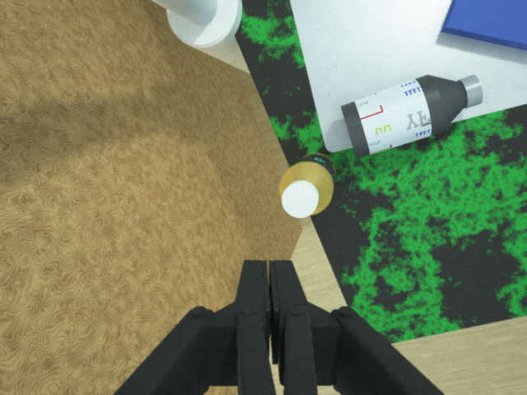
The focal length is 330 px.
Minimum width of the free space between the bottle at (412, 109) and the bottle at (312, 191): 27 mm
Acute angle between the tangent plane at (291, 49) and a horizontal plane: 0 deg
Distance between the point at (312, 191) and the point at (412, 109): 138 mm
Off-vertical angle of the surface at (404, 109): 81 deg
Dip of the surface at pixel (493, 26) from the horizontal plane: 0 deg
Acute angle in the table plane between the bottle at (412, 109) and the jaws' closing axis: 21 deg
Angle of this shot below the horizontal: 71 deg
